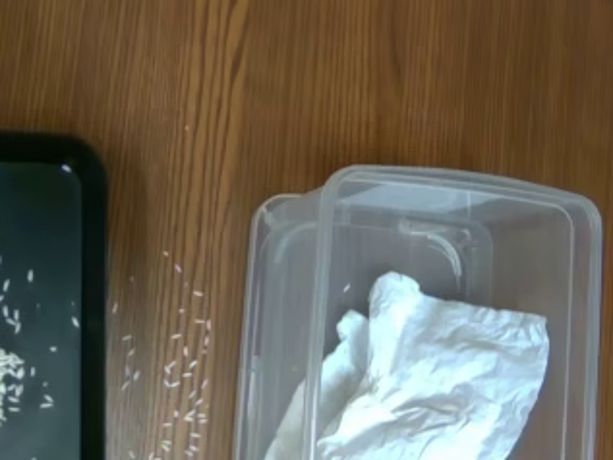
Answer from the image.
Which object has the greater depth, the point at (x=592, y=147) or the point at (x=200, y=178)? The point at (x=592, y=147)
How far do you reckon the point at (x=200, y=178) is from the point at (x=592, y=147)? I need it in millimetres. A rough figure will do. About 340mm
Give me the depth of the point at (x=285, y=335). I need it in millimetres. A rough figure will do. About 402mm
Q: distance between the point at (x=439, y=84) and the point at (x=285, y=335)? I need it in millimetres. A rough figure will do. About 230mm
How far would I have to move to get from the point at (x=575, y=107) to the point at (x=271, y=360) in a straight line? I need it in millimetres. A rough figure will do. About 335mm
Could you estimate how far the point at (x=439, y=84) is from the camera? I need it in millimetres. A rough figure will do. About 501mm
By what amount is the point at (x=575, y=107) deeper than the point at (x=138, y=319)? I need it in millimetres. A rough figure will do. About 176mm
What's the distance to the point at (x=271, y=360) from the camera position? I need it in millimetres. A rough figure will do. About 412mm
